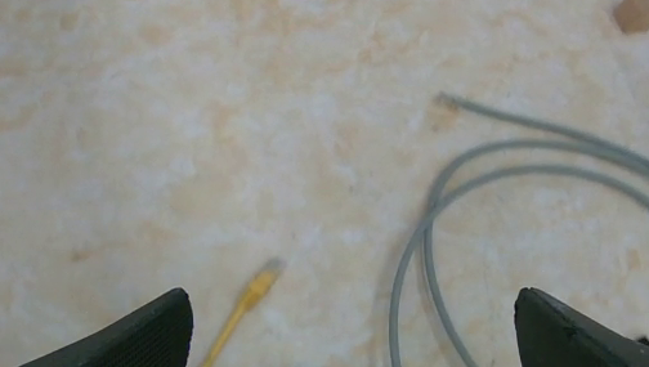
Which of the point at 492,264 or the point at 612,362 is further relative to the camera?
the point at 492,264

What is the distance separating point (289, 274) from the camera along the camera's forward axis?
0.42 m

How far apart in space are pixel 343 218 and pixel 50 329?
0.744 feet

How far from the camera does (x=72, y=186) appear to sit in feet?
1.44

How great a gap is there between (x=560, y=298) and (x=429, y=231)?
0.395 feet

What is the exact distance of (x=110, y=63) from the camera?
1.626 feet

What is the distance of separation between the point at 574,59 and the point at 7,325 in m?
0.55

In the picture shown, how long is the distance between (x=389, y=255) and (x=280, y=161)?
4.71 inches

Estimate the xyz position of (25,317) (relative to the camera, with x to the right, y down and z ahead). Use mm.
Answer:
(-208, 94, 390)

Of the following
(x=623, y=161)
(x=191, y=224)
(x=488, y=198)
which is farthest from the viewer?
(x=623, y=161)

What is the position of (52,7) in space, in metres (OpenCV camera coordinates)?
(-0.240, -0.155, 0.517)

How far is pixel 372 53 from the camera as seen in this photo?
53.3 centimetres

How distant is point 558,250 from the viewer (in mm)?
457

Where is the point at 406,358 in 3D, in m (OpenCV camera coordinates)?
(0.061, 0.131, 0.403)

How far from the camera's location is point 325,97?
50.3cm

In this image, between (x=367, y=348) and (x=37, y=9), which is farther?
(x=37, y=9)

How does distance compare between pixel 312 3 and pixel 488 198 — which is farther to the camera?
pixel 312 3

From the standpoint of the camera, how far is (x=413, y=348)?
16.01 inches

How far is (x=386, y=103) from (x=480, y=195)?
11.8 cm

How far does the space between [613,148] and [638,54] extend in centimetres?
13.2

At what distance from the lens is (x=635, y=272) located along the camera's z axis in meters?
0.46

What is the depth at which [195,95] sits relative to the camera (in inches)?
19.28

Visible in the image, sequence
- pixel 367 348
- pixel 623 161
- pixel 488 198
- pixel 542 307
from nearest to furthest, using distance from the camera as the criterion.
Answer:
pixel 542 307 < pixel 367 348 < pixel 488 198 < pixel 623 161
